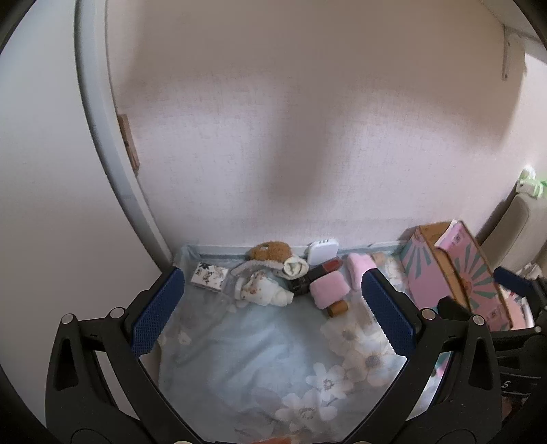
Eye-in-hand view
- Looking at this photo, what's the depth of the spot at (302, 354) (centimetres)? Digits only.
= 35.1
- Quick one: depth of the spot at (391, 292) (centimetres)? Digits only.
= 8.1
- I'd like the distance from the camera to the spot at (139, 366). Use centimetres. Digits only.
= 4.4
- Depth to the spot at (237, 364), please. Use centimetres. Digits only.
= 33.2
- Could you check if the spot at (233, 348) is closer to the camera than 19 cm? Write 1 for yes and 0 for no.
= 0
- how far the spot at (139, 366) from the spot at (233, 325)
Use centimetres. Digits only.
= 38.6
